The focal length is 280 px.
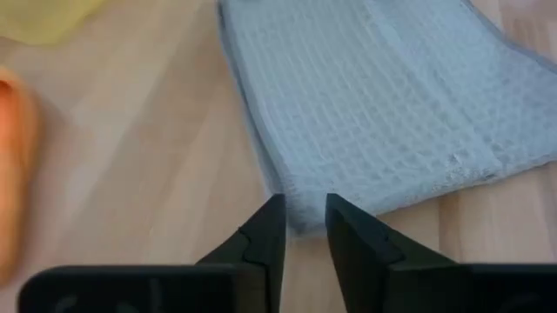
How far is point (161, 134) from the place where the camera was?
179 mm

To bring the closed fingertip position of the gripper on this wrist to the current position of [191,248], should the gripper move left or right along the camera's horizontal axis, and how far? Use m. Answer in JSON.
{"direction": "left", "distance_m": 0.055}

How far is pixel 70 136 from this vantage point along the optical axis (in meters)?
0.183

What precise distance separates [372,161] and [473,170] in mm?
49

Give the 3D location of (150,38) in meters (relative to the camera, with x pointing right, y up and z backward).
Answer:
(-0.106, 0.098, -0.228)

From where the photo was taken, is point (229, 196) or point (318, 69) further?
point (318, 69)

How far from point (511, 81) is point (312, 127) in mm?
122

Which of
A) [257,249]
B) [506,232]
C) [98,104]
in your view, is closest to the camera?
[257,249]

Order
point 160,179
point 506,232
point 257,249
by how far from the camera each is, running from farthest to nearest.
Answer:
1. point 160,179
2. point 506,232
3. point 257,249

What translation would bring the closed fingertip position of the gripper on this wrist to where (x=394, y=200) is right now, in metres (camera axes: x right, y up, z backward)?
(0.046, -0.001, -0.028)

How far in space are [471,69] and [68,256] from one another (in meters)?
0.250

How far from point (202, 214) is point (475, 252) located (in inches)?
5.30

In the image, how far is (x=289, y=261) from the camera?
134mm

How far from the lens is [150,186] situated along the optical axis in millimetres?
160

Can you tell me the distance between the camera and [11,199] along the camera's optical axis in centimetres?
14.7

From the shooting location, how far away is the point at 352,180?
14.5cm

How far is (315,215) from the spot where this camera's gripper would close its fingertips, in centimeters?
3.2

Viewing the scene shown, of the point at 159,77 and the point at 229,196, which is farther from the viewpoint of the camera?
the point at 159,77

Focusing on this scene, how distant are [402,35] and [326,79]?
6.3 centimetres

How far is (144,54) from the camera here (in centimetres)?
22.0

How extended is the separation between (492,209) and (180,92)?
0.647 feet

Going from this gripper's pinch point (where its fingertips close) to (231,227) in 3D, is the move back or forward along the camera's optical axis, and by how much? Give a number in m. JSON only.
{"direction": "forward", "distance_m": 0.036}

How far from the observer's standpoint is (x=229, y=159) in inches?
6.51

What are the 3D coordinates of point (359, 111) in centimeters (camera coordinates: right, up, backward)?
(4.6, 2.7, -16.3)

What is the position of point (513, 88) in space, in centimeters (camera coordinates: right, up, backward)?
(13.5, 4.1, -16.2)

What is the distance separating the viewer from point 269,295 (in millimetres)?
63

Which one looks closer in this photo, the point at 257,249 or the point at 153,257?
the point at 257,249
